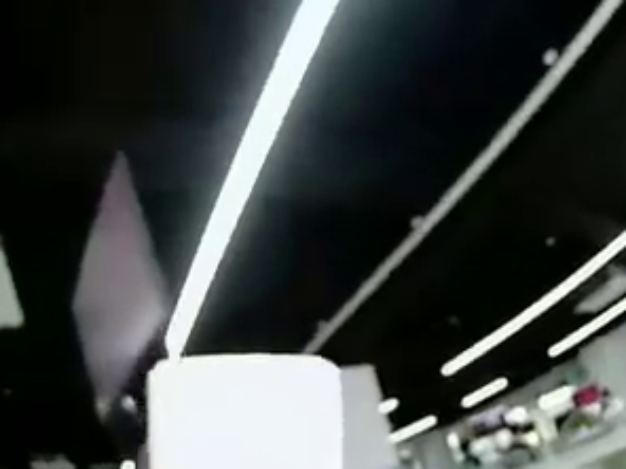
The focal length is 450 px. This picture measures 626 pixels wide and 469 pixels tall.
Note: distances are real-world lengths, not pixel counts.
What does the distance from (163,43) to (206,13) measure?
0.242m

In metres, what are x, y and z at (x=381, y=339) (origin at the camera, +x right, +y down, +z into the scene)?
(0.768, 1.126, 4.804)

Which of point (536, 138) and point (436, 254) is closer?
point (536, 138)

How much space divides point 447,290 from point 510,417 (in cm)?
197.3

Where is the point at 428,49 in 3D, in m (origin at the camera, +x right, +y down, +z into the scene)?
(0.630, -0.993, 2.208)

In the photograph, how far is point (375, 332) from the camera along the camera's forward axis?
4.674m

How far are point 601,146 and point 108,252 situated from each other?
11.509ft

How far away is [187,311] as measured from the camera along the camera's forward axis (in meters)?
3.112

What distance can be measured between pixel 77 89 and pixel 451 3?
188.5cm

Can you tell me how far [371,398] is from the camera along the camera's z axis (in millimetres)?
4894

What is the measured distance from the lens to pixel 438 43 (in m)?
2.177

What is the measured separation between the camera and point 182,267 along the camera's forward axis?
3121 millimetres

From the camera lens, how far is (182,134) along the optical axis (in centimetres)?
232.5

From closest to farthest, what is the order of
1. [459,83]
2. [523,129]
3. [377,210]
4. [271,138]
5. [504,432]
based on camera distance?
[271,138]
[459,83]
[523,129]
[377,210]
[504,432]

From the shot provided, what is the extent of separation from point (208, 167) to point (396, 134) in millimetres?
1139

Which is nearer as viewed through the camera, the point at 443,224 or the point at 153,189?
the point at 153,189

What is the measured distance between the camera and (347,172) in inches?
111.76

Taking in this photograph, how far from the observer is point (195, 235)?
2920 mm

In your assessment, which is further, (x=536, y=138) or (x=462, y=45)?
(x=536, y=138)

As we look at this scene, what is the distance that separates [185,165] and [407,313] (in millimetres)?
2872

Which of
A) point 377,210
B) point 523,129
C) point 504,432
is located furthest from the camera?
point 504,432

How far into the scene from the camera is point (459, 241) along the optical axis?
363.3 centimetres

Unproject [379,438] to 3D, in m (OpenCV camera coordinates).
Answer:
(0.777, 2.179, 4.498)
